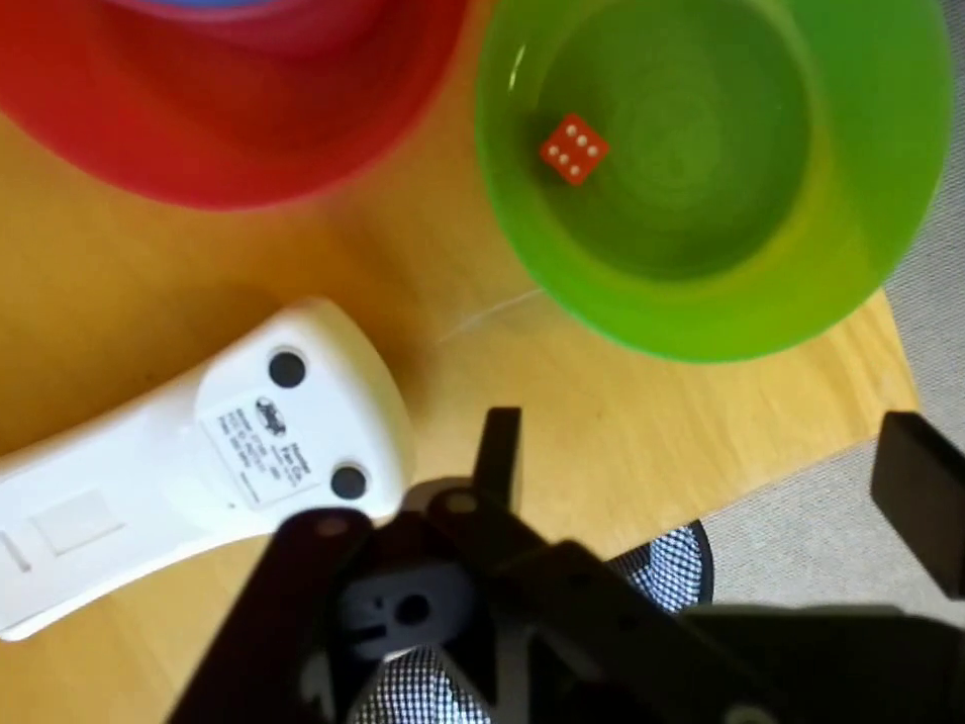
Which side of the small red die is the red bowl at (219, 125) on in the image, left or right?
A. left
B. right
A
Which way, left or right, should the small red die be dragged across the image to reach the white remote?
A. left
B. right
A
Relative to the photo, should the white remote be pushed down or up so it arrives at the red bowl at (219, 125)?
A. down
B. up
B
To reach the white remote, which vertical direction in the picture must the small red die travel?
A. down
B. up
A
Is the small red die less than 30 mm wide from edge to edge?
A. No
B. Yes
B
